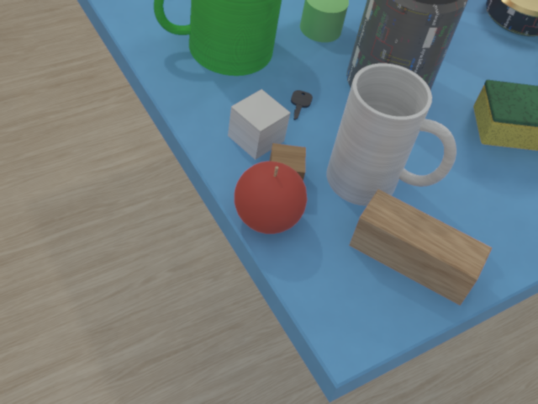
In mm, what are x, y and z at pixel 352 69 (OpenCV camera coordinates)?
(84, -133, 713)

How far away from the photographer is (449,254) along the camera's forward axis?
56.3 cm

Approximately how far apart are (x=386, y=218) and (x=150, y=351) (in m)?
0.95

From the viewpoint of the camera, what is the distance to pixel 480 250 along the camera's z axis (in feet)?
1.87

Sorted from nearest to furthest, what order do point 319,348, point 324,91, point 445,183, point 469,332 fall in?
point 319,348
point 445,183
point 324,91
point 469,332

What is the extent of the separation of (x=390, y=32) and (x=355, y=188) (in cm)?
14.8

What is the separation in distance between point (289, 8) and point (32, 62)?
127.8cm

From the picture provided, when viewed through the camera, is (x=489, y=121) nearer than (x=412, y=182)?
No

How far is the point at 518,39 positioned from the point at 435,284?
38.4 centimetres

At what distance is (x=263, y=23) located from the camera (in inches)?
26.84

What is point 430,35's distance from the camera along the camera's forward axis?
640 millimetres

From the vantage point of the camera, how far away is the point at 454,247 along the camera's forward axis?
0.57 meters

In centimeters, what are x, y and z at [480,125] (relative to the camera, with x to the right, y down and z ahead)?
(21.1, -7.6, 71.1)

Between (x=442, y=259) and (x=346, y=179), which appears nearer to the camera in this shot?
(x=442, y=259)

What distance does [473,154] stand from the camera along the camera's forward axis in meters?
0.70

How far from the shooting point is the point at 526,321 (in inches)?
62.45

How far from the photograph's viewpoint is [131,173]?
1701 mm
